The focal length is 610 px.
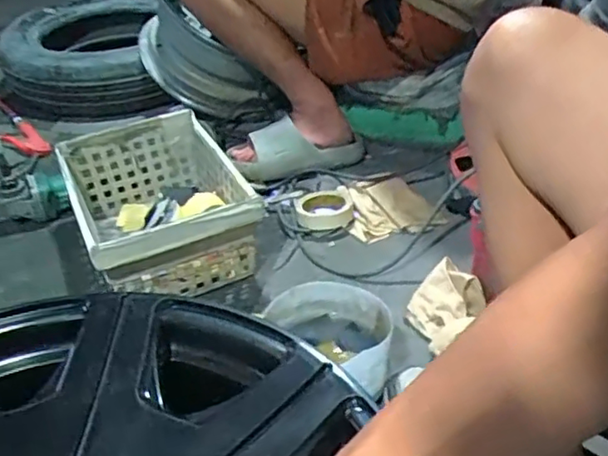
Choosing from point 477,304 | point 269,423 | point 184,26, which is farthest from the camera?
point 184,26

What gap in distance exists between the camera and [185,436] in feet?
1.533

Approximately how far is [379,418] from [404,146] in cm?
98.9

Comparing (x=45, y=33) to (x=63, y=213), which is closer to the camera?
(x=63, y=213)

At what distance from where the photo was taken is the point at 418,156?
1256 millimetres

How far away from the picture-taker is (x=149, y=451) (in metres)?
0.460

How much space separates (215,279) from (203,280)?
2.0cm

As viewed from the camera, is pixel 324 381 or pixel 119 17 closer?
pixel 324 381

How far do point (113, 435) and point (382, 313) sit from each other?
37.1 centimetres

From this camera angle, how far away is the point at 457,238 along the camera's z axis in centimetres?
100.6

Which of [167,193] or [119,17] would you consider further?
[119,17]

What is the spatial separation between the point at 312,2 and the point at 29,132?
2.314 feet

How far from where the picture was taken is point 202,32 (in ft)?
3.940

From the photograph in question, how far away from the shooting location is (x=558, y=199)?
19.04 inches

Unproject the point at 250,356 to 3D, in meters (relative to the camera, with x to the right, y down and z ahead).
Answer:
(-0.046, 0.111, 0.532)

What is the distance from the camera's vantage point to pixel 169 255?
2.742 ft

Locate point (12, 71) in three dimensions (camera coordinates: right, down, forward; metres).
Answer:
(-0.660, -0.354, 1.385)

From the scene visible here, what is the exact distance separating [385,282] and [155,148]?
0.469 m

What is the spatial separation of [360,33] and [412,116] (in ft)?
0.799

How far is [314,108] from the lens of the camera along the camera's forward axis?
120.7 cm

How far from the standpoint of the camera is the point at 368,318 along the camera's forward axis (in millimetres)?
782

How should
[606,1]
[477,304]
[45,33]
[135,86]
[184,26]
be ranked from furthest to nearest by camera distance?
[45,33]
[135,86]
[184,26]
[606,1]
[477,304]

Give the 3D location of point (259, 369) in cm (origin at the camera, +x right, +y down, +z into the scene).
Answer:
(-3.9, 12.2, 52.9)
